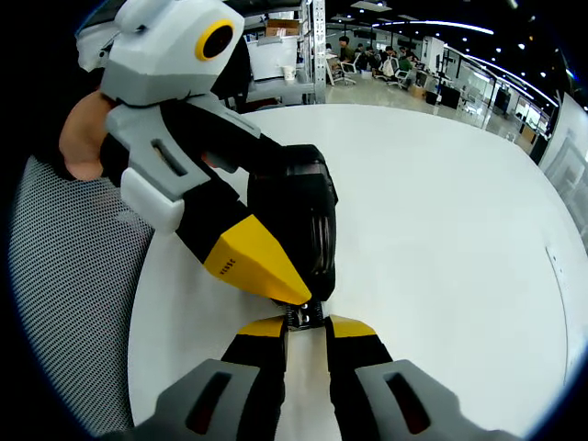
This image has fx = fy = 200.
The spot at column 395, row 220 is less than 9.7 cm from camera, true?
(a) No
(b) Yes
(a)
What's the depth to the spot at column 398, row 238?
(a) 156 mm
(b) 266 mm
(a)
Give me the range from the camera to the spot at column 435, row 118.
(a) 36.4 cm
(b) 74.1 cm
(a)
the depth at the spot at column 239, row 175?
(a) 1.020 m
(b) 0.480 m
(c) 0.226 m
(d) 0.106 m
(c)
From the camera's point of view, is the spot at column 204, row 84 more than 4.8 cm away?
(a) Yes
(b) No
(a)
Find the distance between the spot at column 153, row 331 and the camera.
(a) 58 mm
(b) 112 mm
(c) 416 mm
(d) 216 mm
(b)
